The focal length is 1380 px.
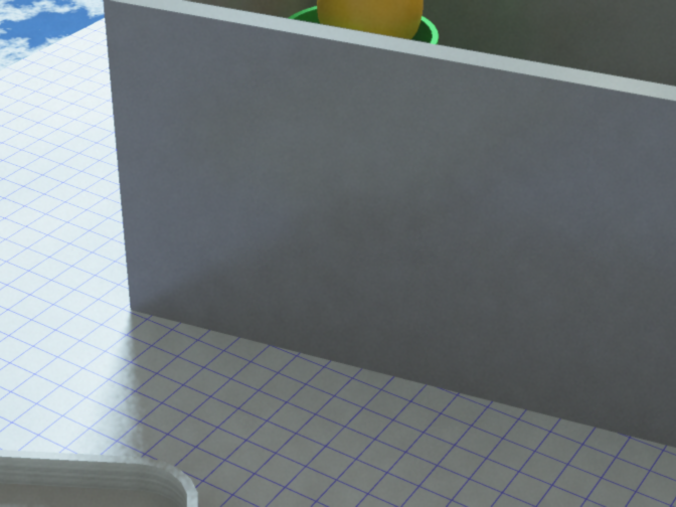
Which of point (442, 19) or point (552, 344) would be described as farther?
point (442, 19)

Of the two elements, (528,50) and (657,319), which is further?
(528,50)

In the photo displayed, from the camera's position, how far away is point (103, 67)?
0.953 meters

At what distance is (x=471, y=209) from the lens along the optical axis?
23.71 inches

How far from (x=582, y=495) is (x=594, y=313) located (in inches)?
3.12

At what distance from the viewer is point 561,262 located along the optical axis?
598 millimetres

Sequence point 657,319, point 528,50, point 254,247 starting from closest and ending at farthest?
point 657,319 < point 254,247 < point 528,50

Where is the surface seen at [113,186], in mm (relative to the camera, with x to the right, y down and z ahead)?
(-132, -39, 817)

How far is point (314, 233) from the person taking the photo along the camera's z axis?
0.642 metres

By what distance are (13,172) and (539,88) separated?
0.387 m

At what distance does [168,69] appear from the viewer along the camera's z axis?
24.64 inches

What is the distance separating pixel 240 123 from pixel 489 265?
0.422ft

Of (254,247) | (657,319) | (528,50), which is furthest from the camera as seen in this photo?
(528,50)

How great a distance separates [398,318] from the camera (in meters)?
0.648

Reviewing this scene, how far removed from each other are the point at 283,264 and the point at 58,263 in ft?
0.504

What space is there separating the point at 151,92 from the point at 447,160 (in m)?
0.143

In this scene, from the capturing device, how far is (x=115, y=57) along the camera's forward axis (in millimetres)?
634

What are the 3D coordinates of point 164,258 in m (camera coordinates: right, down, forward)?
(-0.086, 0.002, 0.685)

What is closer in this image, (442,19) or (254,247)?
(254,247)

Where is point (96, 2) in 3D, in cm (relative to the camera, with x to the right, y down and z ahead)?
(-49.9, -51.8, 286.4)

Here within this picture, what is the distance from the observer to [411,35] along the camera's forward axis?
0.734 m

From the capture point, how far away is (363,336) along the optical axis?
0.662 m

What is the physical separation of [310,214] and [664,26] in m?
0.273
